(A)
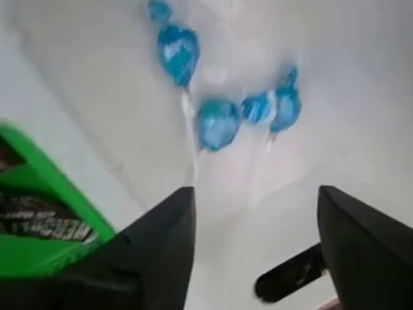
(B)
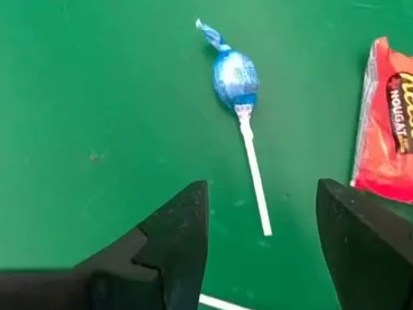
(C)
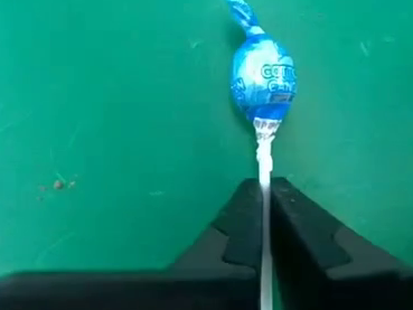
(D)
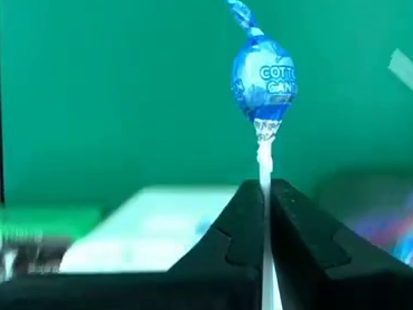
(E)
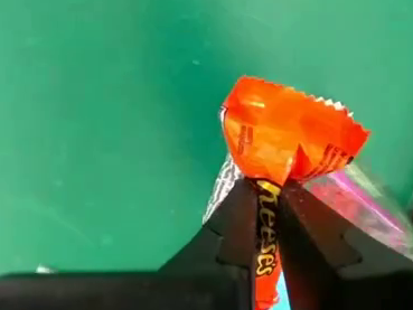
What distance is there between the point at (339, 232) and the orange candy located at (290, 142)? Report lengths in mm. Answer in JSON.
{"result_mm": 31}
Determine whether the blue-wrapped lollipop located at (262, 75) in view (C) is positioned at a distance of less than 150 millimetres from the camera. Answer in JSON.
{"result": true}
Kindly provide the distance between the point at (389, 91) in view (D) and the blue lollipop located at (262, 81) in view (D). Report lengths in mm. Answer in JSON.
{"result_mm": 166}
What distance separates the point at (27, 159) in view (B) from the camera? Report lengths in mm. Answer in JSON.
{"result_mm": 167}
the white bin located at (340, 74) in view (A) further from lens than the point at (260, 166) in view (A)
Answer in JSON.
{"result": false}
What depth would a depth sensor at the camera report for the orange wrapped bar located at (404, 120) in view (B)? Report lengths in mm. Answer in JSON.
{"result_mm": 137}
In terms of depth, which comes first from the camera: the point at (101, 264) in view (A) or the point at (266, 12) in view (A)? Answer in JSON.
{"result": "point at (101, 264) in view (A)"}
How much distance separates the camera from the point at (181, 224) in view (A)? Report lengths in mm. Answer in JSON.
{"result_mm": 79}
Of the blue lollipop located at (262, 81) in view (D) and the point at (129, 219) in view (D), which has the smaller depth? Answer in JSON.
{"result": "blue lollipop located at (262, 81) in view (D)"}
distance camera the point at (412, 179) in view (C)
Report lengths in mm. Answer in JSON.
{"result_mm": 98}
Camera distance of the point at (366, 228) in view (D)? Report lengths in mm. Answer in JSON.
{"result_mm": 204}
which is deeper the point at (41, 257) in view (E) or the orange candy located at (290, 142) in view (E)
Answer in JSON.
{"result": "point at (41, 257) in view (E)"}
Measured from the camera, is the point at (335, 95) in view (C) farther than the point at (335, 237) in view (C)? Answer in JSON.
{"result": true}
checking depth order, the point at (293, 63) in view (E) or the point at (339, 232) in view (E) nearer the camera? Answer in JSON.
{"result": "point at (339, 232) in view (E)"}
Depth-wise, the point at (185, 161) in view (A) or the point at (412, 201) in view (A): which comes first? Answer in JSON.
{"result": "point at (412, 201) in view (A)"}
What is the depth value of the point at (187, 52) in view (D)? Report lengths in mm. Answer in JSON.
{"result_mm": 233}
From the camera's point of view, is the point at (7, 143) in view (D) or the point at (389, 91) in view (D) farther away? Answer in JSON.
{"result": "point at (7, 143) in view (D)"}
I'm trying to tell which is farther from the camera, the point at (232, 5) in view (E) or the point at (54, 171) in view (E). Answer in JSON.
{"result": "point at (54, 171) in view (E)"}
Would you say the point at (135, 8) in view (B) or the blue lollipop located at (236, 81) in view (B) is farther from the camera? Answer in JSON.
{"result": "point at (135, 8) in view (B)"}
